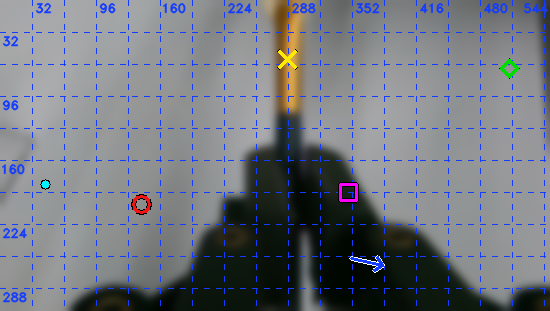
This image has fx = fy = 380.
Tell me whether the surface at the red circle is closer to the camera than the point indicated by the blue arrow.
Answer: Nope.
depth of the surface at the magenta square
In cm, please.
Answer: Roughly 7.8 cm.
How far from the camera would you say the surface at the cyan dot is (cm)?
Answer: Roughly 19.0 cm.
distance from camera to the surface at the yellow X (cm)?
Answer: Roughly 9.4 cm.
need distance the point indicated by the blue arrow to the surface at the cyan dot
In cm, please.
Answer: Roughly 18.7 cm.
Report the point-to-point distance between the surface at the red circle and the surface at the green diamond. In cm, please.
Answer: Roughly 24.4 cm.
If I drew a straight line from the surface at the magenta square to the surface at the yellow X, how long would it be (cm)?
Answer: Roughly 3.7 cm.
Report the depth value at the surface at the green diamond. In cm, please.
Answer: Roughly 25.0 cm.
